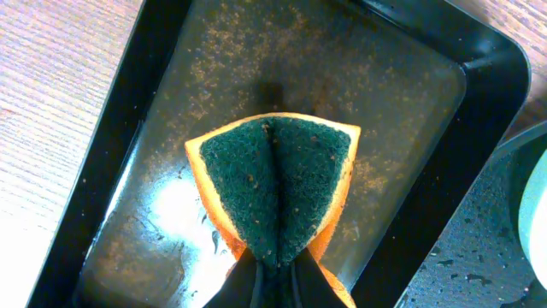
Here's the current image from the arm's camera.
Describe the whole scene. A black gripper holds a green and orange sponge over a dark, stained baking tray. The tray rests on a surface with a wood-grain look. At the right edge, part of a mint-coloured item is visible beside a dark surface dotted with droplets.
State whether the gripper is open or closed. The gripper is closed around the green and orange sponge.
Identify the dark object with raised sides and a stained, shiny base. It is a rectangular baking tray.
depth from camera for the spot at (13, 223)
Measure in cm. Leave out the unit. 17.6
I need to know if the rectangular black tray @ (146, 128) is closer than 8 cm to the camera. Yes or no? No
